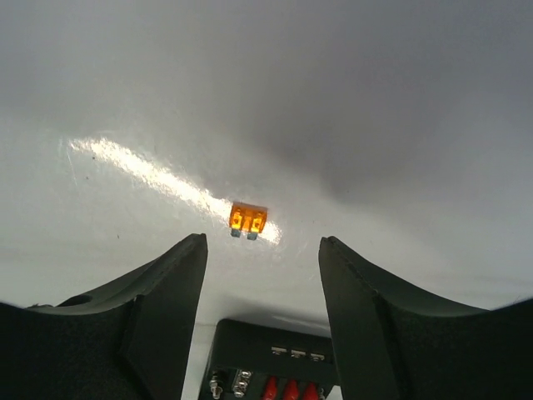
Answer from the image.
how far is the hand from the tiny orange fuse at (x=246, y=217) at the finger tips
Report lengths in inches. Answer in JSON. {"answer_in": 0.9}
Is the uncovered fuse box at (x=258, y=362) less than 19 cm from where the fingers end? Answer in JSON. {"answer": true}
